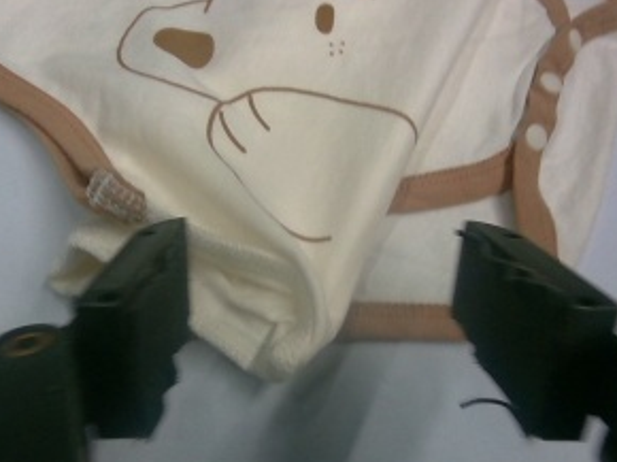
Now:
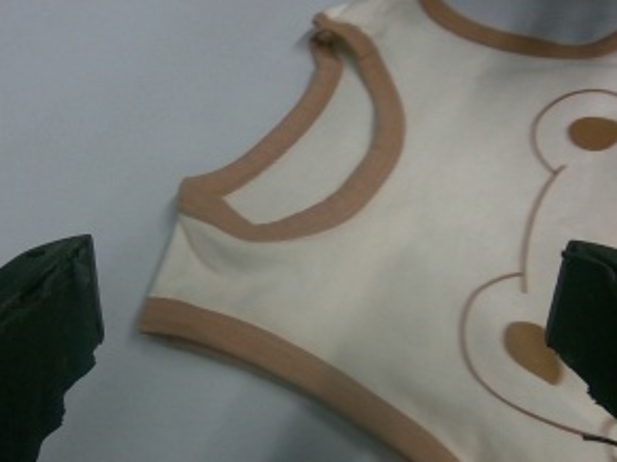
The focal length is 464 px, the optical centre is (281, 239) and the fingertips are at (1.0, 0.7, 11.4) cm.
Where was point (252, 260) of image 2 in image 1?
out of view
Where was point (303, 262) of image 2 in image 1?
out of view
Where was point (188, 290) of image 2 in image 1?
out of view
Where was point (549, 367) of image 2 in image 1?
[199, 59]
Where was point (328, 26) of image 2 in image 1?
out of view
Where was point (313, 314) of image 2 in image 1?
out of view
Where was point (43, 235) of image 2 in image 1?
out of view
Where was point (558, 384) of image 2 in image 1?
[199, 68]
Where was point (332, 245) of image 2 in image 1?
out of view
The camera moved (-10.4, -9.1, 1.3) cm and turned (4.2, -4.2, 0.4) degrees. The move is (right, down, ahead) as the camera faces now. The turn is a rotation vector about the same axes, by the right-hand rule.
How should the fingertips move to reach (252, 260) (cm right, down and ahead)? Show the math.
Match in image 1: out of view, so can't triangulate
Estimated depth: about 16.8 cm
Right of the camera = (x - centre x) * depth / focal length = (252 - 281) * 16.8 / 464 = -1.1 cm
Down from the camera = (y - centre y) * depth / focal length = (260 - 239) * 16.8 / 464 = 0.8 cm
Offset = (right, down, depth) - fingertips = (-1.1, 0.8, 16.8) - (1.0, 0.7, 11.4) = (-2.1, 0.1, 5.4) cm
Would closing now pinch that exact spot? no
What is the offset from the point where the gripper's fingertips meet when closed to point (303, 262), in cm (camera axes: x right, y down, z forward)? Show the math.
Match in image 1: out of view, so can't triangulate
Estimated depth: about 16.8 cm
Right of the camera = (x - centre x) * depth / focal length = (303 - 281) * 16.8 / 464 = 0.8 cm
Down from the camera = (y - centre y) * depth / focal length = (262 - 239) * 16.8 / 464 = 0.8 cm
Offset = (right, down, depth) - fingertips = (0.8, 0.8, 16.8) - (1.0, 0.7, 11.4) = (-0.2, 0.1, 5.4) cm
Would closing now pinch that exact spot? no
